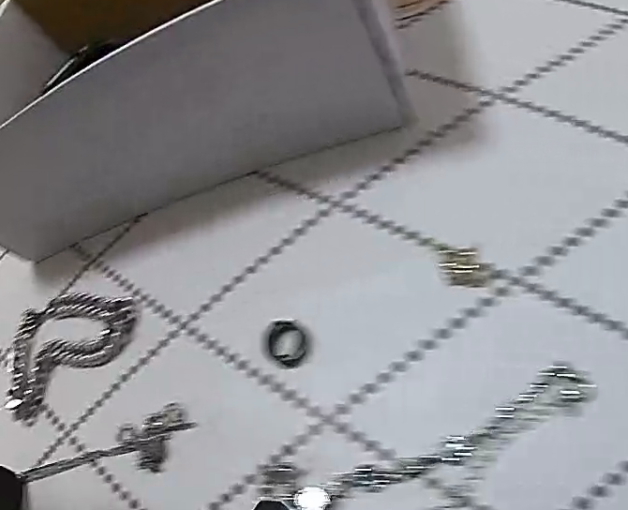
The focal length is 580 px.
is the camera less than 100 mm away from the spot at (22, 68)
(yes/no)

no

The spot at (419, 291) vs the spot at (474, 461): how much deeper into the scene is the first?

27 mm

What's the depth to the spot at (191, 233)?

208 mm

I want to know how far the spot at (442, 362) is from the spot at (474, 461).

28 mm

Could you check which is nearer to the camera, the spot at (608, 100) or the spot at (627, 493)?

the spot at (627, 493)

How far does the spot at (627, 493) sit from the spot at (22, 68)?

303 mm

Tell me how far into the scene the spot at (442, 362) sits, measured from the camera.

147 mm

